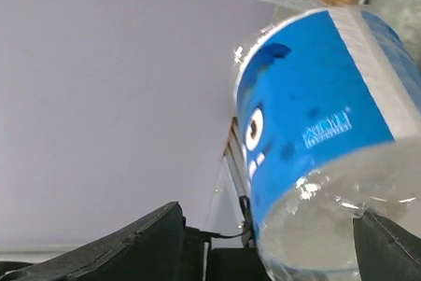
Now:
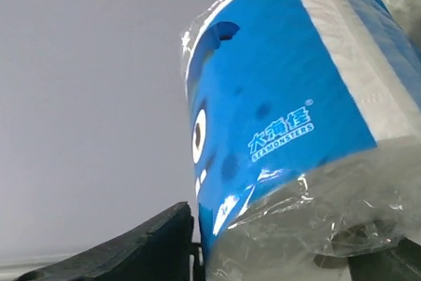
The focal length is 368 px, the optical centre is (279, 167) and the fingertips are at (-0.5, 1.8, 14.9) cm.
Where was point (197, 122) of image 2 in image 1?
[252, 119]
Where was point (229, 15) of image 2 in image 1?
[281, 39]
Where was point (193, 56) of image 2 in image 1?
[247, 67]
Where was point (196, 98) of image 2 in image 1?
[251, 100]
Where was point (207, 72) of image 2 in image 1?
[263, 81]
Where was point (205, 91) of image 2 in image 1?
[261, 95]
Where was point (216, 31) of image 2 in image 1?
[269, 50]
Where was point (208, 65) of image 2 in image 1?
[264, 76]
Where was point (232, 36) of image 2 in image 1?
[285, 56]
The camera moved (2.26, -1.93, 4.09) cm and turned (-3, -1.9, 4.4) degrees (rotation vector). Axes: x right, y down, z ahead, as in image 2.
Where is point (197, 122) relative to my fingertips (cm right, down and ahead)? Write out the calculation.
Match in image 1: (252, 119)
Lens distortion: small
Corrected for the turn = (252, 119) rotated by (3, 1.9, -4.4) degrees = (260, 101)
Disparity in x = 260 − 197 = 63 px
Pixels from centre = 260 − 279 = -19 px
Depth = (focal length × move right − pixels from centre × move ahead) / disparity = (368 × 2.26 − (-19) × 4.09) / 63 = (831.68 − (-77.71)) / 63 = 909.39 / 63 = 14.4 cm
Right of the camera = (x − centre x) × depth / focal length = (197 − 279) × 14.4 / 368 = -3.2 cm
Down from the camera = (y − centre y) × depth / focal length = (122 − 167) × 14.4 / 368 = -1.8 cm
From the fingertips = (right, down, depth) − fingertips = (-3.2, -1.8, 14.4) − (-0.5, 1.8, 14.9) = (-2.7, -3.6, -0.5) cm
Would the fingertips close on that exact spot? no
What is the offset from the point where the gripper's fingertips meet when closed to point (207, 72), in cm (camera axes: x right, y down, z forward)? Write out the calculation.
Match in image 1: (263, 81)
Lens distortion: small
Corrected for the turn = (263, 81) rotated by (3, 1.9, -4.4) degrees = (268, 62)
Disparity in x = 268 − 207 = 61 px
Pixels from centre = 268 − 279 = -11 px
Depth = (focal length × move right − pixels from centre × move ahead) / disparity = (368 × 2.26 − (-11) × 4.09) / 61 = (831.68 − (-44.99)) / 61 = 876.67 / 61 = 14.4 cm
Right of the camera = (x − centre x) × depth / focal length = (207 − 279) × 14.4 / 368 = -2.8 cm
Down from the camera = (y − centre y) × depth / focal length = (72 − 167) × 14.4 / 368 = -3.7 cm
From the fingertips = (right, down, depth) − fingertips = (-2.8, -3.7, 14.4) − (-0.5, 1.8, 14.9) = (-2.3, -5.5, -0.5) cm
Would the fingertips close on that exact spot? no
